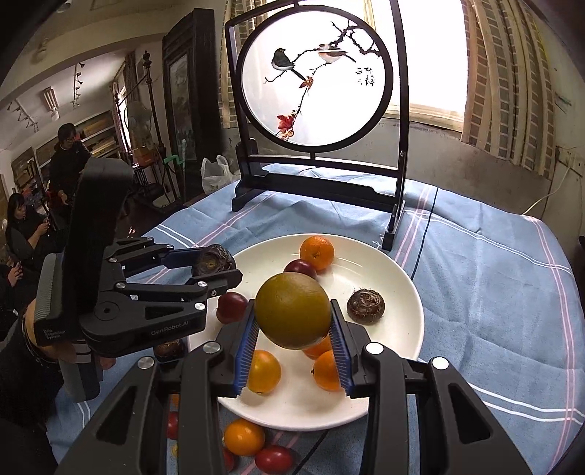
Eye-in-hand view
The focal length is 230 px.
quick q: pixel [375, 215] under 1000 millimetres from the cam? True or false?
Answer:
true
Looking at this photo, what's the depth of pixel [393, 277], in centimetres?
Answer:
about 25.2 centimetres
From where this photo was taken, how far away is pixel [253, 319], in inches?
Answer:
about 4.0 inches
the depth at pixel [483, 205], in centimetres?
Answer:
about 40.6 centimetres
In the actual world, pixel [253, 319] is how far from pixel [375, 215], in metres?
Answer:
about 0.378 metres
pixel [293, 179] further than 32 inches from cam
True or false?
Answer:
false
